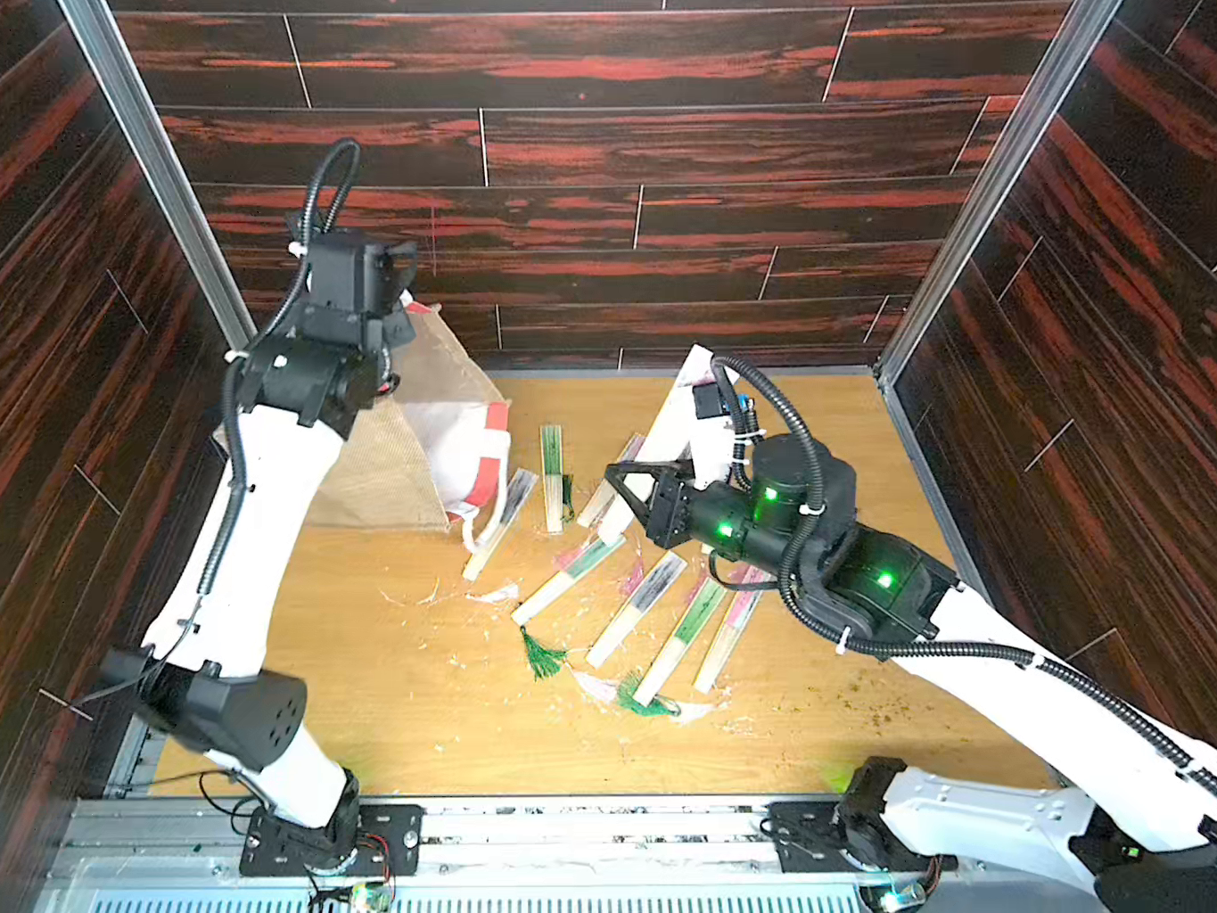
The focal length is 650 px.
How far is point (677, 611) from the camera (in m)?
0.915
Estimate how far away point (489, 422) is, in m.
0.890
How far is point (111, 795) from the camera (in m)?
0.821
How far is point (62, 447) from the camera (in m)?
0.757
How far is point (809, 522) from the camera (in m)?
0.471
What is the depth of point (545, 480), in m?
1.055
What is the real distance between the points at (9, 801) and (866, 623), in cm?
84.2
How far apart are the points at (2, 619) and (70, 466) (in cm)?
18.2
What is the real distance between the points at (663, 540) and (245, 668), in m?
0.331
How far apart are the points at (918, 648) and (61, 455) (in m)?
0.878
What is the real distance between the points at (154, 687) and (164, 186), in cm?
76.7
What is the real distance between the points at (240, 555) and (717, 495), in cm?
37.4
